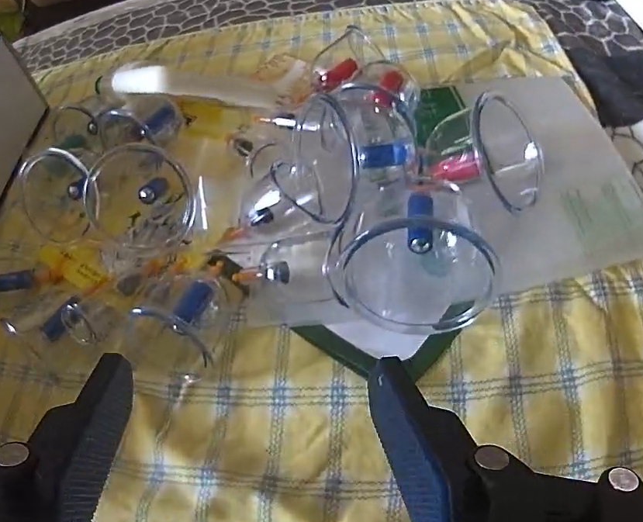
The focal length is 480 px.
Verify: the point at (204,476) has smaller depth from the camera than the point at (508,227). Yes
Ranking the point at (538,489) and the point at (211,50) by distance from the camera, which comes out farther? point at (211,50)
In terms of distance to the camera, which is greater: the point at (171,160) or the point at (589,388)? point at (171,160)
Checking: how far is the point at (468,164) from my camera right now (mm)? 256
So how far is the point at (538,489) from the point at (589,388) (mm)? 166
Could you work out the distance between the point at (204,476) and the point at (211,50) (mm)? 384
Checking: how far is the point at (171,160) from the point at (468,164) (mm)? 212
